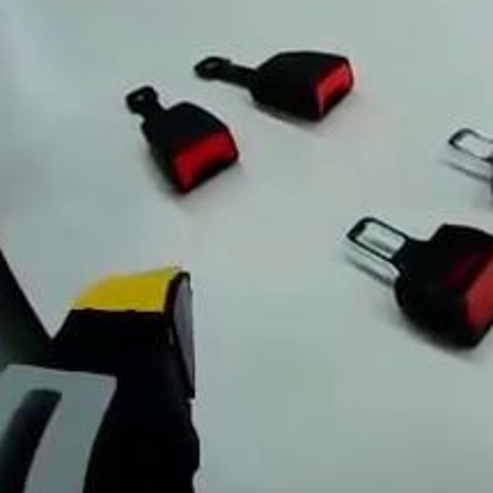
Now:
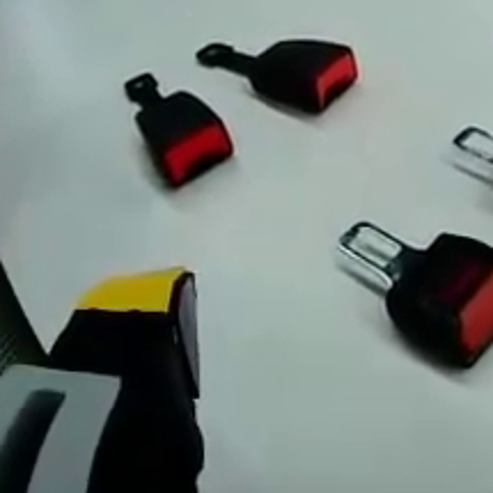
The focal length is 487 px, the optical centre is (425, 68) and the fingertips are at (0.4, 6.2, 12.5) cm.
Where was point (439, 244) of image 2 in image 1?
[440, 234]
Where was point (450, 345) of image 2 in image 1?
[457, 325]
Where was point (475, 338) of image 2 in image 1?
[480, 317]
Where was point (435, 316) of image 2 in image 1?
[443, 300]
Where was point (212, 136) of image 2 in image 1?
[218, 142]
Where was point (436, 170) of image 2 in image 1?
[432, 169]
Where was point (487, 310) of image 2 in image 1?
[488, 293]
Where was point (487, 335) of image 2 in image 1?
[489, 316]
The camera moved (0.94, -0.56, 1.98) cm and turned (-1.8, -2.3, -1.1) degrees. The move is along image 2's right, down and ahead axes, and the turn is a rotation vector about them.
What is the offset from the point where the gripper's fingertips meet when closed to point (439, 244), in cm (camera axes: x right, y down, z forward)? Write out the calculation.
Same point in image 1: (440, 234)
Lens distortion: small
Without the rotation = (440, 234) rotated by (1.8, 2.3, 1.1) degrees = (456, 218)
Shift in y = 218 - 244 = -26 px
Pixels from centre = 218 - 68 = 150 px
Depth = (focal length × move down - pixels from centre × move ahead) / shift = (487 × (-0.56) - 150 × 1.98) / (-26) = (-272.72 - 297) / (-26) = -569.72 / (-26) = 21.9 cm
Right of the camera ≈ 0.6 cm
Down from the camera ≈ 8.3 cm
Offset = (right, down, depth) - fingertips = (0.6, 8.3, 21.9) - (0.4, 6.2, 12.5) = (0.2, 2.1, 9.4) cm
Between the fingers? no
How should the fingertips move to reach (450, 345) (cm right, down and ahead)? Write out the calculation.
Same point in image 1: (457, 325)
Lens distortion: too large to triangulate
Estimated depth ≈ 17.8 cm
Right of the camera ≈ 1.0 cm
Down from the camera ≈ 11.5 cm
Offset = (right, down, depth) - fingertips = (1.0, 11.5, 17.8) - (0.4, 6.2, 12.5) = (0.6, 5.3, 5.3) cm
Between the fingers? no
